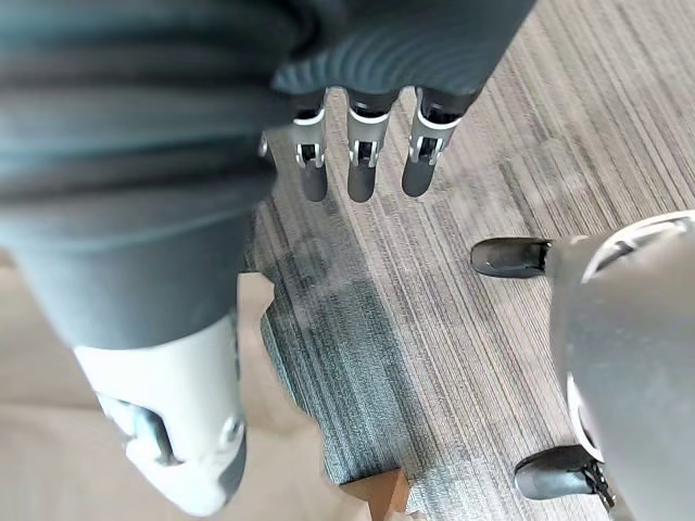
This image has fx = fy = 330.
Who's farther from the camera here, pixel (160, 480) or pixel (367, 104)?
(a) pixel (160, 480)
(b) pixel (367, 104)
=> b
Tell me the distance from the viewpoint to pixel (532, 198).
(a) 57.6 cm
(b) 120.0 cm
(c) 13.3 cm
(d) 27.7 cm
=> a
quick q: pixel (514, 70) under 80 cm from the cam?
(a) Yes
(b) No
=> a
